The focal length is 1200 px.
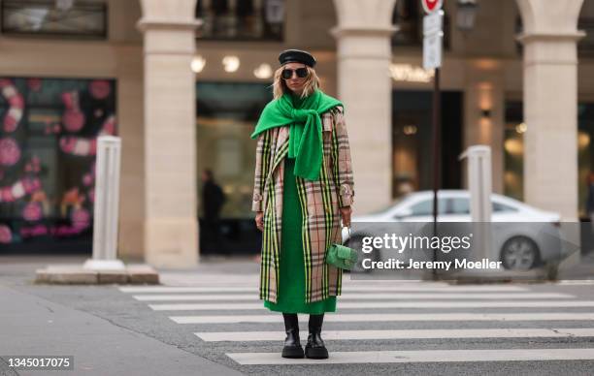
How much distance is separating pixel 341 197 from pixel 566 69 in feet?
51.1

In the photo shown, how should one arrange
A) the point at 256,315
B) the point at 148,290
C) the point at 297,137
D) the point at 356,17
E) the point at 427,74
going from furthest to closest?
1. the point at 427,74
2. the point at 356,17
3. the point at 148,290
4. the point at 256,315
5. the point at 297,137

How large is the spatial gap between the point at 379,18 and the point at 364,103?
5.16 feet

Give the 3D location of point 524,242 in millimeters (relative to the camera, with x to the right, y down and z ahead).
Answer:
(3643, 878, 19188)

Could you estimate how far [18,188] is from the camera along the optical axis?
24.0m

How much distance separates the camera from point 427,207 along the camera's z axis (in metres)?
20.5

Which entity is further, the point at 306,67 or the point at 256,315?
the point at 256,315

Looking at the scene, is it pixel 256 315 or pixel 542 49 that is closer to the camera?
pixel 256 315

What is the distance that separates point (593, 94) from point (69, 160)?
11.5 m

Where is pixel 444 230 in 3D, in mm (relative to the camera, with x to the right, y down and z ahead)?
(1370, 393, 11164)

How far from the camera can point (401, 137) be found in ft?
86.2

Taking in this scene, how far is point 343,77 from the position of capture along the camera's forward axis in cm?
2200

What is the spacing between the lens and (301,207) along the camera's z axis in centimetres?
787

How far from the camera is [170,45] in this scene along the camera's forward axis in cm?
2125

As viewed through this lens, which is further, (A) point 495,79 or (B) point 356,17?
(A) point 495,79

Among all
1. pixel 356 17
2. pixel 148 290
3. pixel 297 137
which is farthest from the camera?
pixel 356 17

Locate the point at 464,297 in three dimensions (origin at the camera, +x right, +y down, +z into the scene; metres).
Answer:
(1.97, 1.29, 14.12)

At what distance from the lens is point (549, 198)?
74.1ft

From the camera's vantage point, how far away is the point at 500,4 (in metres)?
26.3

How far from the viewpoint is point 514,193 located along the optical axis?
26.8 metres

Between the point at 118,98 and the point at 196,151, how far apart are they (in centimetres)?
200

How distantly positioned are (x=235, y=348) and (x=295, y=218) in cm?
135

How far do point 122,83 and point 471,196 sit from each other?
9243 mm
